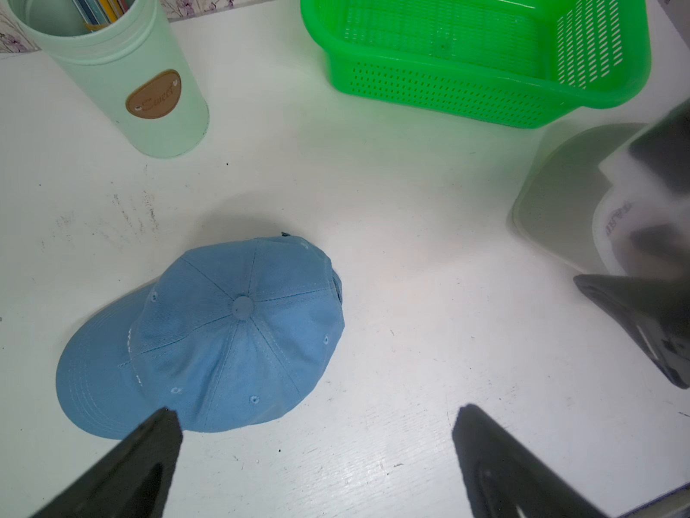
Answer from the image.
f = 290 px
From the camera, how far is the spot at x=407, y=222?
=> about 36.7 cm
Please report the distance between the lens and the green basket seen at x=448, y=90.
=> about 35.2 cm
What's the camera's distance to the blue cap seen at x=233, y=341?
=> about 20.6 cm
